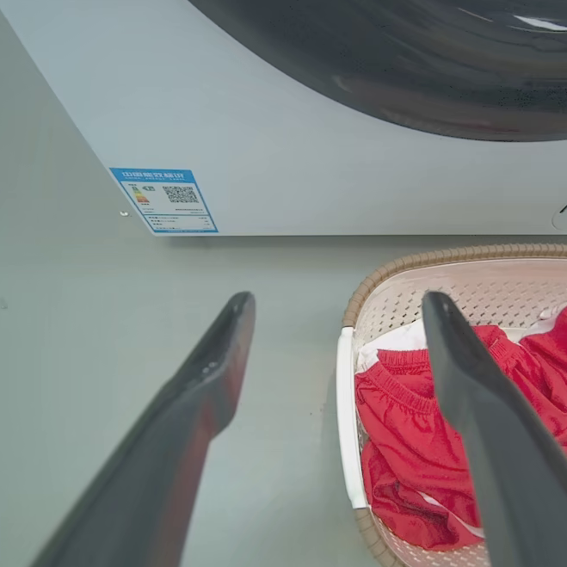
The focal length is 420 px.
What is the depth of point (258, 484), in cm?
38.9
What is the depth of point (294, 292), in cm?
47.9
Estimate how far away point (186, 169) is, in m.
0.367
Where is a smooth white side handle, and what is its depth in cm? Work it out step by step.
Pixel: (343, 369)
Edges: (341, 330), (355, 507)
Size in the image = sqrt((355 - 341)^2 + (507 - 330)^2) = 178 px
Physical size ≈ 11.7 cm
Distance from the camera = focal length * physical size / size in the image = 420 * 11.7 / 178 = 27.6 cm
